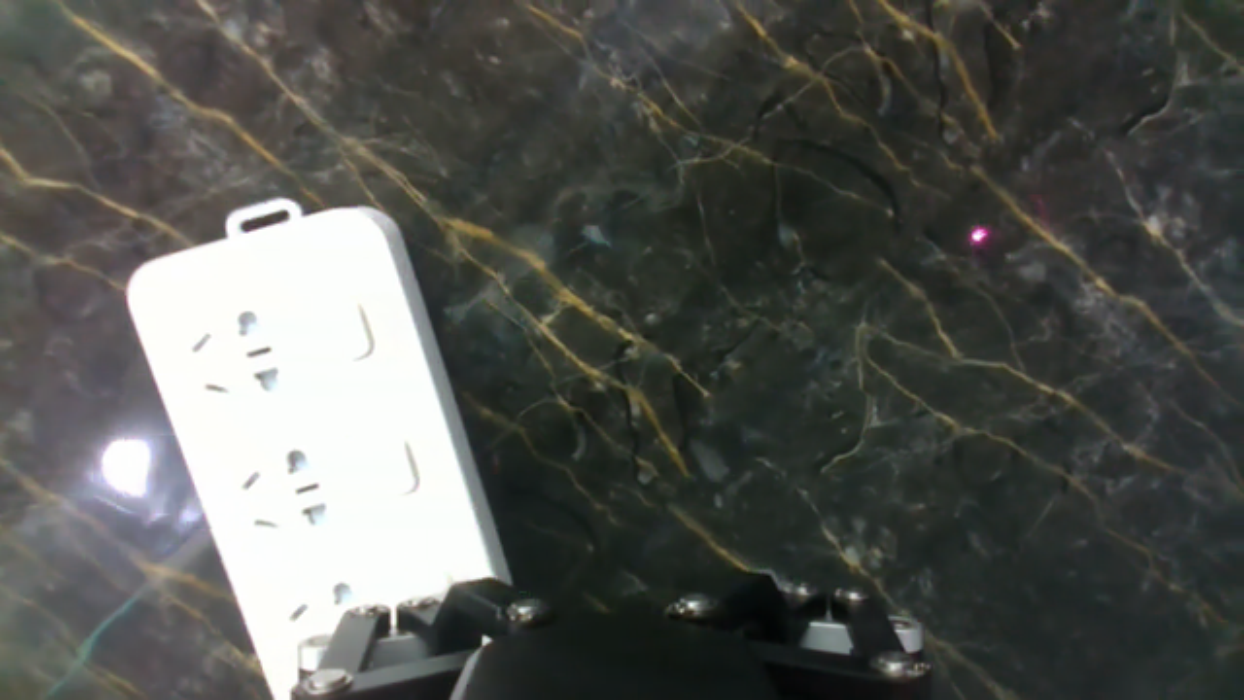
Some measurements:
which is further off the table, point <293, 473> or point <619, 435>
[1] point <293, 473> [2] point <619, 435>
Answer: 1
